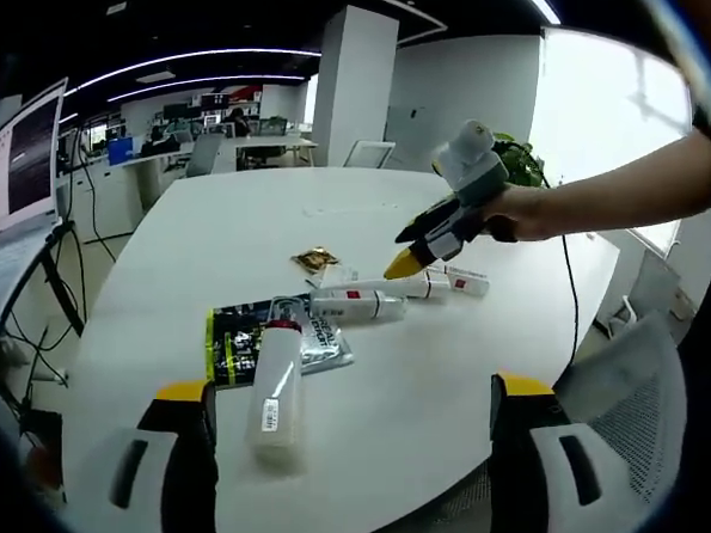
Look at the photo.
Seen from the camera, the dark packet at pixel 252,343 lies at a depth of 26 centimetres.
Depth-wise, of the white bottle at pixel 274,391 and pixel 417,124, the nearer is the white bottle at pixel 274,391.
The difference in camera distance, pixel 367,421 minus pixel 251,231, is -29 centimetres.
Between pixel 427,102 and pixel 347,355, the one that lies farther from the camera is pixel 427,102.
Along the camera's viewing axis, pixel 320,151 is 284 centimetres out.
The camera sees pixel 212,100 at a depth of 355 centimetres.
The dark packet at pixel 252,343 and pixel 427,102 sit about 362 centimetres from each other.
